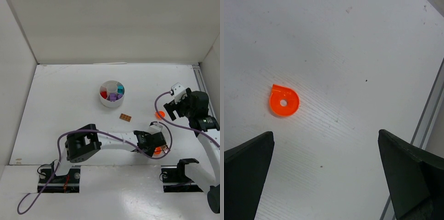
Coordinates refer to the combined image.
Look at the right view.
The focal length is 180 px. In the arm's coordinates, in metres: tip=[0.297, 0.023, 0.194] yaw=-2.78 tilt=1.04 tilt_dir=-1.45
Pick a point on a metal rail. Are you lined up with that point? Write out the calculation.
Metal rail: pixel (441, 92)
Going straight down, the gripper lands at: (292, 134)
Offset right in the picture ≈ 0.385 m
Offset up in the picture ≈ 0.105 m
Picture right, in the arm's axes = (cos(yaw), sin(yaw)) = (cos(-2.78), sin(-2.78)) = (-0.935, -0.354)
Picture up, in the arm's axes = (-sin(yaw), cos(yaw)) = (0.354, -0.935)
Move = offset right · picture right + offset up · picture up = 0.385 · (-0.935, -0.354) + 0.105 · (0.354, -0.935) = (-0.323, -0.234) m
Target = tip + move = (0.297, 0.023) + (-0.323, -0.234) = (-0.026, -0.211) m
Length of the move = √((-0.323)² + (-0.234)²) = 0.399 m
Lined up (within 0.02 m)? 0.399 ≥ 0.02, so no
